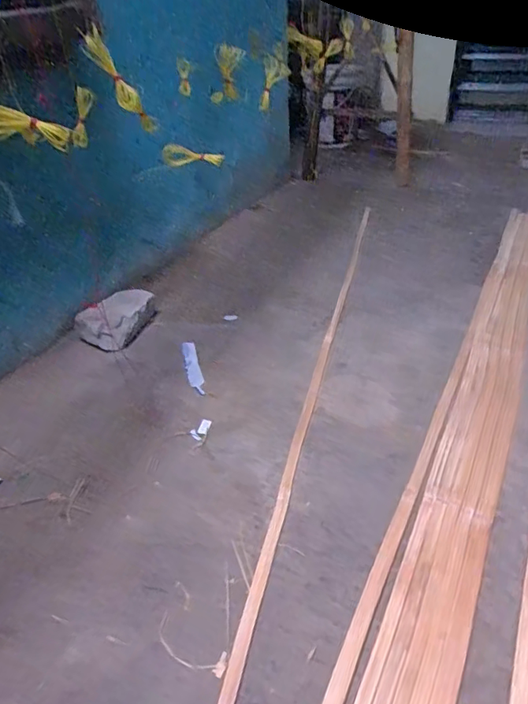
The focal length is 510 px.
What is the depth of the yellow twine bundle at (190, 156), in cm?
82.2
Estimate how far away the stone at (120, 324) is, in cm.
131.9
